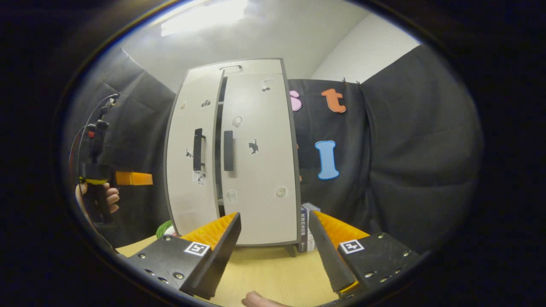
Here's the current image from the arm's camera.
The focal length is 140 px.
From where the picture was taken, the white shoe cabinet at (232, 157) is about 40.9 centimeters away.
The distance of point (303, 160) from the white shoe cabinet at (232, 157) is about 67.4 centimeters.
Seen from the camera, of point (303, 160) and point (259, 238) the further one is point (303, 160).
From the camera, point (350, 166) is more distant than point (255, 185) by 51.5 centimeters.
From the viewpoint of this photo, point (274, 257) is 46.1 centimeters away.
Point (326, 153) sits 97.8 centimeters from the camera.
